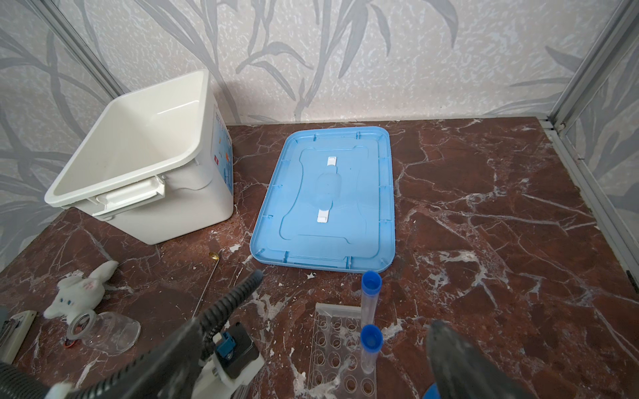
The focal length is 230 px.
When the gripper slides sideways to push the tube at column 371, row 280, which side of the gripper trails, left or right, from the camera's view?
Left.
If the centre marker had to be moved to sit on the white rectangular plastic tub at column 147, row 173, should the marker go left or right?
Left.
After mirroring the image top-to-bottom, on which side of the gripper, right or left, would the tube sit?
Right.
